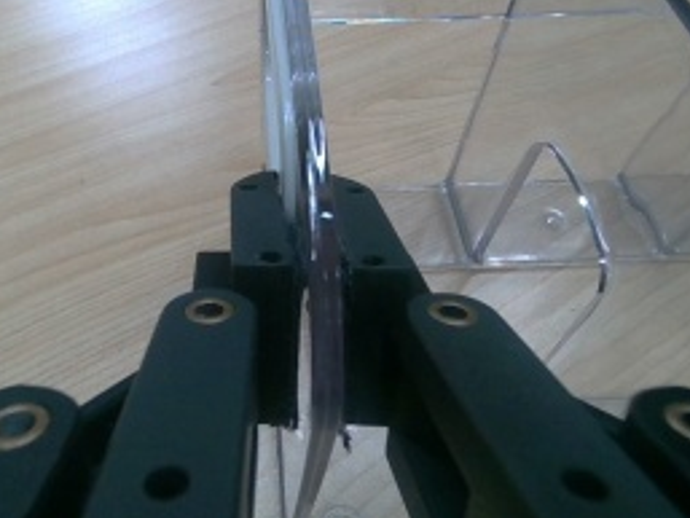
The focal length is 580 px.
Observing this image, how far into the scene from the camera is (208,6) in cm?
32.0

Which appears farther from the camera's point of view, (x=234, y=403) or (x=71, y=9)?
(x=71, y=9)

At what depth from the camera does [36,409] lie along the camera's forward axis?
5.9 centimetres

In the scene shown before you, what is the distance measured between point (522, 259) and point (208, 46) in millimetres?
190

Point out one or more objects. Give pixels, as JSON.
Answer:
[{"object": "clear side wall", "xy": [291, 73]}]

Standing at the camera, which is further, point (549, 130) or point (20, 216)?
point (549, 130)

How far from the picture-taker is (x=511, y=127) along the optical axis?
28.6cm

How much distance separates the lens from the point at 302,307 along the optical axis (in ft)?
0.29

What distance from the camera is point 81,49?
0.952 feet

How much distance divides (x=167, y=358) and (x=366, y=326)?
3.1 cm

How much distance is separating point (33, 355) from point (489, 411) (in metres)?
0.18

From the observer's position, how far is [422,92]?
294mm

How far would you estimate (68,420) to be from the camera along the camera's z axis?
0.06 m

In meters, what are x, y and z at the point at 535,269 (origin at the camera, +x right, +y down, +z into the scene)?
(0.073, 0.004, 0.241)

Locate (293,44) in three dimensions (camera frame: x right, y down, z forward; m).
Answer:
(-0.009, -0.036, 0.095)

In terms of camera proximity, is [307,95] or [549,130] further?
[549,130]

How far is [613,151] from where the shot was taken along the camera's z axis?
11.13 inches

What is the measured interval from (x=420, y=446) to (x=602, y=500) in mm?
29
